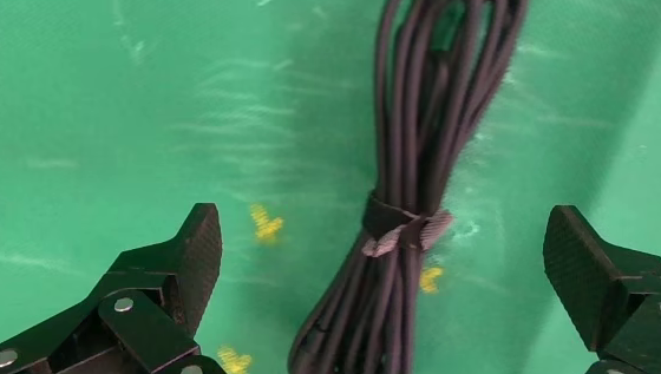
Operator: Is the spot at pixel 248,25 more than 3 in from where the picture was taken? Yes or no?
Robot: yes
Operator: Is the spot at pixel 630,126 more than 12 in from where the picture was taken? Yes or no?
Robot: no
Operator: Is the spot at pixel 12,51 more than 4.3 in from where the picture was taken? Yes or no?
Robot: yes
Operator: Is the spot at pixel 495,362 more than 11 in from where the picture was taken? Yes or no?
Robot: no
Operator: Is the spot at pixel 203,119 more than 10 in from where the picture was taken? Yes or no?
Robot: no
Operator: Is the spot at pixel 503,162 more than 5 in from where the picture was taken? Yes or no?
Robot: yes
